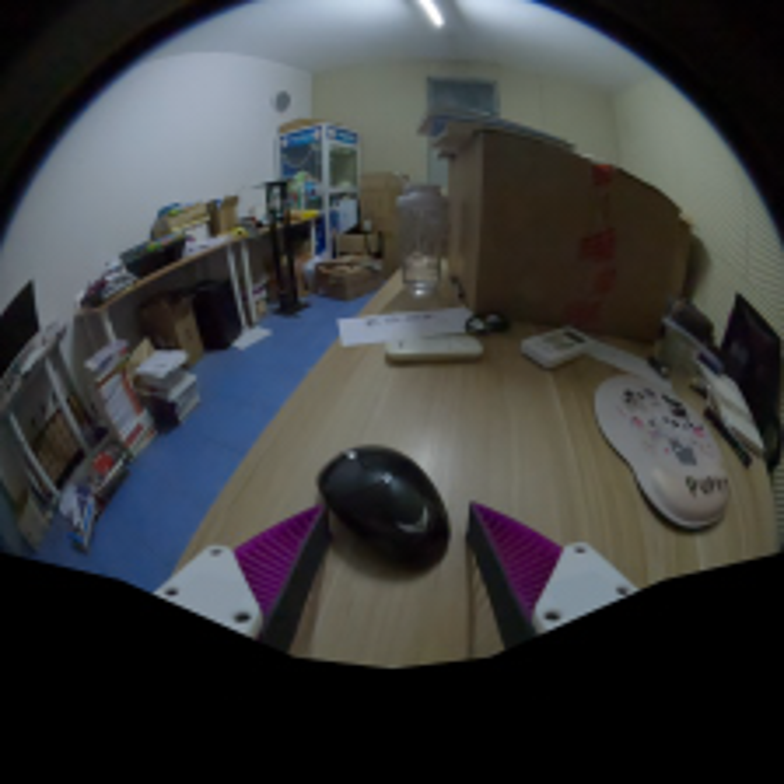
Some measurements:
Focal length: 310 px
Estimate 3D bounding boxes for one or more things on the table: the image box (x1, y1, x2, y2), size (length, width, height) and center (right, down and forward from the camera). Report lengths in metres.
black computer mouse: [318, 444, 452, 567]; [0.093, 0.057, 0.034]; [-0.002, 0.074, 0.193] m

